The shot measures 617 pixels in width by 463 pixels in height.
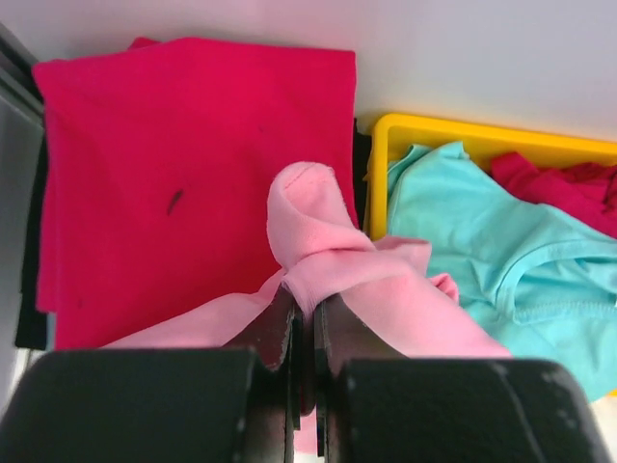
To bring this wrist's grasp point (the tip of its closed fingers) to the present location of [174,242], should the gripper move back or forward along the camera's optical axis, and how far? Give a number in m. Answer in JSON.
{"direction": "forward", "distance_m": 0.100}

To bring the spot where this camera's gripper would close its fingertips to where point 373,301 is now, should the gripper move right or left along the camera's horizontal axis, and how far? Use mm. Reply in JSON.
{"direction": "right", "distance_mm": 22}

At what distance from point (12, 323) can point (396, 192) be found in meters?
0.36

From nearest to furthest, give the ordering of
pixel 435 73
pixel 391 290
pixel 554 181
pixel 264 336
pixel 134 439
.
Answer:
1. pixel 134 439
2. pixel 264 336
3. pixel 391 290
4. pixel 435 73
5. pixel 554 181

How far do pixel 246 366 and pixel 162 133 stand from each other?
0.836 feet

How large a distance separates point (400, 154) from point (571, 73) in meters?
0.15

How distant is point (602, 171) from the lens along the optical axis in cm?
38.3

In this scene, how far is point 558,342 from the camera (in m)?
0.33

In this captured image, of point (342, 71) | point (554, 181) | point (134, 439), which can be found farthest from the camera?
point (554, 181)

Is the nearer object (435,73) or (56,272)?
(56,272)

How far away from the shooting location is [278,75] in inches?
10.59

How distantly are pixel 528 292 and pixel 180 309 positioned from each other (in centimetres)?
29.1

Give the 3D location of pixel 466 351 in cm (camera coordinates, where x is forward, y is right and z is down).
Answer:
(13.9, 5.6, 4.4)

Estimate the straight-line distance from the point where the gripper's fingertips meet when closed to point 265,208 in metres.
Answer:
0.12

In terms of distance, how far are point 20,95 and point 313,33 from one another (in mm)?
255

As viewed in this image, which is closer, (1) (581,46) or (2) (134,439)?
(2) (134,439)

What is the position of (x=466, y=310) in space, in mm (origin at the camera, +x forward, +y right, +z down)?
(336, 136, 69)

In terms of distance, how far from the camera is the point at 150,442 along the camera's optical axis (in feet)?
0.10

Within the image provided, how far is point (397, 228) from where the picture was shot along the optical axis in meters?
0.35

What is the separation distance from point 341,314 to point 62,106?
253 millimetres

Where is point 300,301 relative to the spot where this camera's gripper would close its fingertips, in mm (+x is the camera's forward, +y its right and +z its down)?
(-41, -2, 1)

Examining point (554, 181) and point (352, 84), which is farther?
point (554, 181)

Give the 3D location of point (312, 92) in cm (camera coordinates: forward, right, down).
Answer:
(27.3, -0.1, -10.2)

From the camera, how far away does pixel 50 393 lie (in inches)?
1.24

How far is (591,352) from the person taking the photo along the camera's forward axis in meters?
0.33

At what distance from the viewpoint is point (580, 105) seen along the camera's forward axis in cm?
32.5

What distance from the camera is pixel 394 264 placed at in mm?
134
